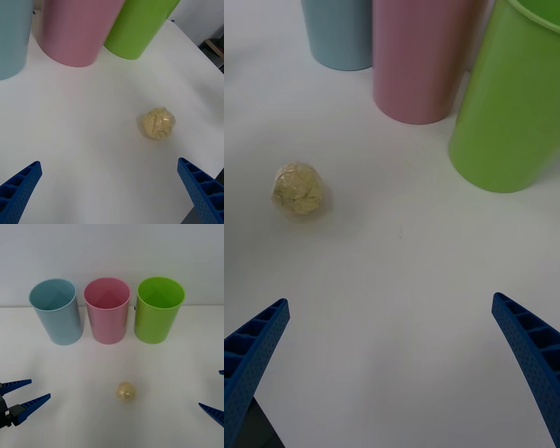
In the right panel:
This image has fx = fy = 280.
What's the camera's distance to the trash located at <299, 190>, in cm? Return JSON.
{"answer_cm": 32.9}

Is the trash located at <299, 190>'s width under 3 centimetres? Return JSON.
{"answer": false}

